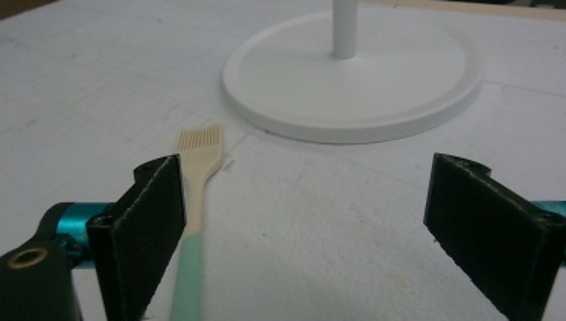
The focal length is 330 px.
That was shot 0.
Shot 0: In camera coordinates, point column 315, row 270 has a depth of 149 millimetres.
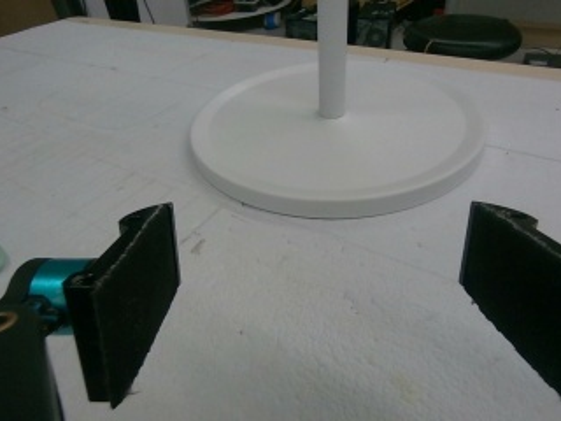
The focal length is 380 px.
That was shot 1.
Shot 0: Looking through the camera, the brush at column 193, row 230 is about 169 millimetres away.
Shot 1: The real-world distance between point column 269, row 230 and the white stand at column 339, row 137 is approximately 87 millimetres.
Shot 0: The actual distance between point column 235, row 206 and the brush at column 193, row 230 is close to 26 millimetres.
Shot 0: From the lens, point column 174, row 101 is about 275 millimetres away.
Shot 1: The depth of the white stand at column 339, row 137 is 250 millimetres.
